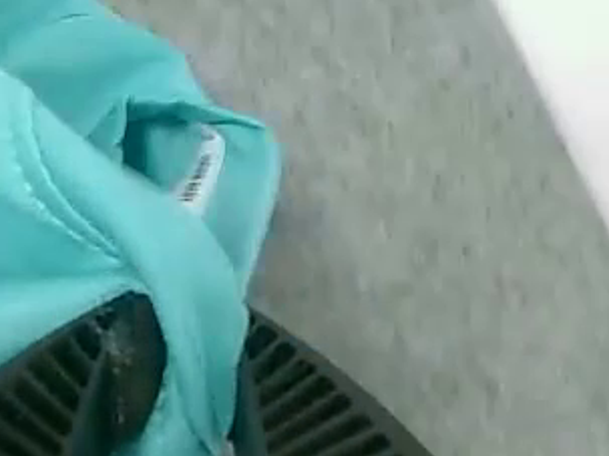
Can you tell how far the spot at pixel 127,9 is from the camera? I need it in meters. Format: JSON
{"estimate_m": 0.308}

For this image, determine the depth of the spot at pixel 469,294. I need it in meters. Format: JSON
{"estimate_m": 0.375}

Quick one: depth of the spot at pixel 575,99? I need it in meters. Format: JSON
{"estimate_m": 0.410}

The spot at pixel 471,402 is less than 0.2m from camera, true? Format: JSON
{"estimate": false}

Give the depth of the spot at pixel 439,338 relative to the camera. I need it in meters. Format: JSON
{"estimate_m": 0.365}

